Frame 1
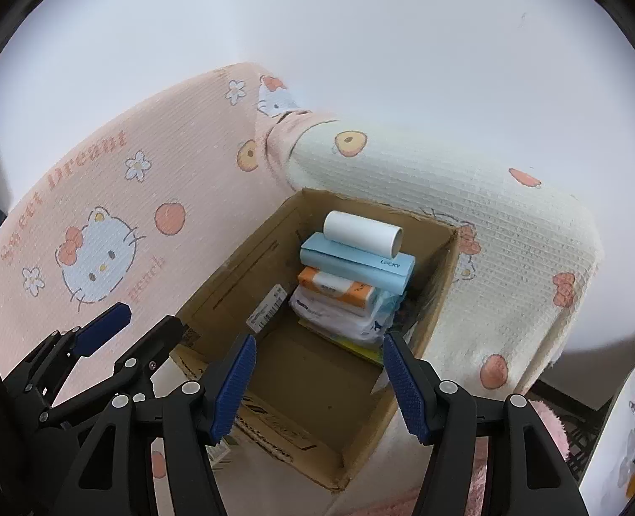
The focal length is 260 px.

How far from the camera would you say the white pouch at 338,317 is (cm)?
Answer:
37.3 centimeters.
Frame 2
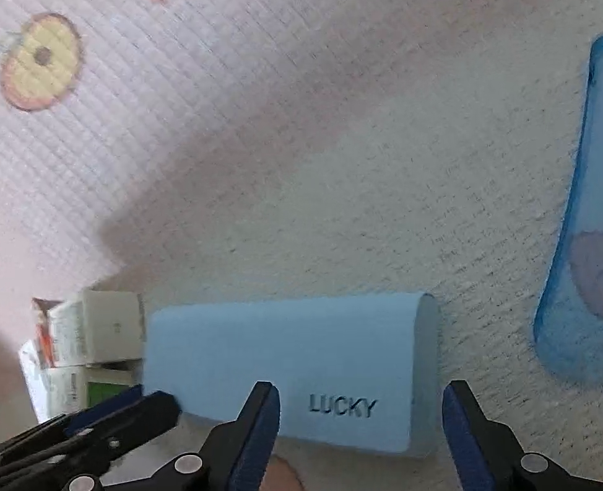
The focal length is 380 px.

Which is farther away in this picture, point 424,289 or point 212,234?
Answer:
Point 212,234.
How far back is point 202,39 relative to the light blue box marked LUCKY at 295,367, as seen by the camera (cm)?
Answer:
4.0 centimeters.
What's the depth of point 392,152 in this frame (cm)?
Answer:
17.6 centimeters.
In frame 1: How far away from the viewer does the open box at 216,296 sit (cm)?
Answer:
31.7 centimeters.
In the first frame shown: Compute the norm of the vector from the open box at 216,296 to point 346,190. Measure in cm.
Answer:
26.7 centimeters.
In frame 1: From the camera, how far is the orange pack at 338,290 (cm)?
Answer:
35.1 centimeters.
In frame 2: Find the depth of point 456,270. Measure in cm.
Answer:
14.2 centimeters.
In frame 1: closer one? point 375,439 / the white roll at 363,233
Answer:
Point 375,439.
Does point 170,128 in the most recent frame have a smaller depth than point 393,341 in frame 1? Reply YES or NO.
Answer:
NO.
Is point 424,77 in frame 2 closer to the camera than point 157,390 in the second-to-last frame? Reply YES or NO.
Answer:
YES.
